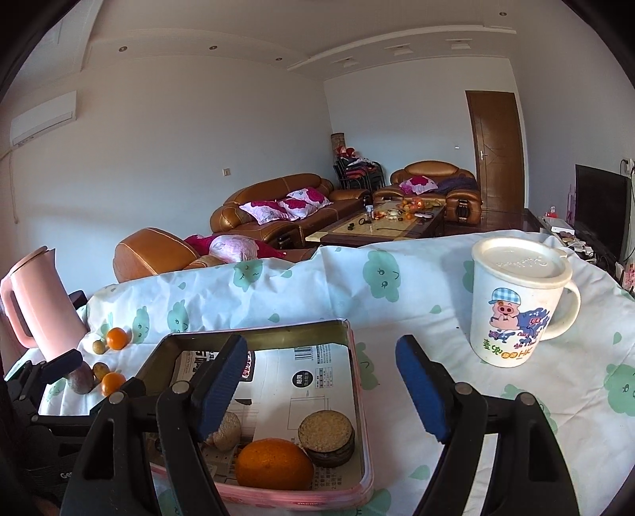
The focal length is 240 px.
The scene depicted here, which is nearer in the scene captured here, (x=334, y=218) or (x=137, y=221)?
(x=137, y=221)

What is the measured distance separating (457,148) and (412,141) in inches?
31.40

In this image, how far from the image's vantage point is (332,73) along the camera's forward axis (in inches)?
135.61

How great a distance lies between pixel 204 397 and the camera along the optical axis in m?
0.067

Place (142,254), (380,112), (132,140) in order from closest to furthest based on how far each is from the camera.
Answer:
(142,254), (132,140), (380,112)

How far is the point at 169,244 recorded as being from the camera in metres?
1.146

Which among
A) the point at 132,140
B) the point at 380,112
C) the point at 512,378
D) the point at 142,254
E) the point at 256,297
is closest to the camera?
the point at 512,378

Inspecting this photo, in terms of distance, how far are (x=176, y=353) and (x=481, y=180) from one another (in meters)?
4.457

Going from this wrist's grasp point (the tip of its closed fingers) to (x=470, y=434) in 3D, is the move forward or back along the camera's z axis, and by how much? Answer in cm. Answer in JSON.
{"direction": "back", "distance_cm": 8.1}

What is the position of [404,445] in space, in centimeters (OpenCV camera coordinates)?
(5.9, 12.1, 13.3)

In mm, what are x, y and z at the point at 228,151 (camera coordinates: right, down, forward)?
(-1142, -1512, 2601)

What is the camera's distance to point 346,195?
345.2cm

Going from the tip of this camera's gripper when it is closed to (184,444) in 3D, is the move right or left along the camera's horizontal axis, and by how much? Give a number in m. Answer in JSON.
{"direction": "left", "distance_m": 0.038}

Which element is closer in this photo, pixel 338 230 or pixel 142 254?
pixel 142 254

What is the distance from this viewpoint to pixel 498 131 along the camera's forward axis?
266.7cm

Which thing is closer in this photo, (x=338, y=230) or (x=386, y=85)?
(x=338, y=230)

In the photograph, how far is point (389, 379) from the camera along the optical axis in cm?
19.4

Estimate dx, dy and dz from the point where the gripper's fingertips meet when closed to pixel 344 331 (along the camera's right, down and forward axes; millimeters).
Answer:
(20, 16, 86)

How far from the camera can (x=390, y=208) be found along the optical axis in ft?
6.904

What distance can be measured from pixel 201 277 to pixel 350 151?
428.3 centimetres

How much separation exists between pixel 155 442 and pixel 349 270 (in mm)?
283

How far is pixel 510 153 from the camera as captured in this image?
271.7 cm

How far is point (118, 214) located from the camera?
1.674 m

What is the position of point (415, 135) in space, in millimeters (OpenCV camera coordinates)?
(1629, -2374, 3476)

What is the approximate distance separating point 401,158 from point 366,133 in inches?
32.21

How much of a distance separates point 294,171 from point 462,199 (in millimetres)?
2490

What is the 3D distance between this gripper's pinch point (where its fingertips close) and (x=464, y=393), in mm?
80
